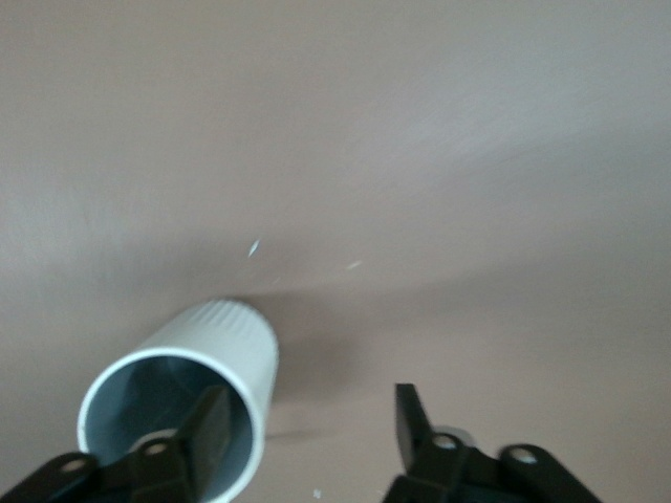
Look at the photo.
Distance of the cream-white grey-lined cup seen at [188, 393] from the gripper fingertips?
Answer: 13.1 cm
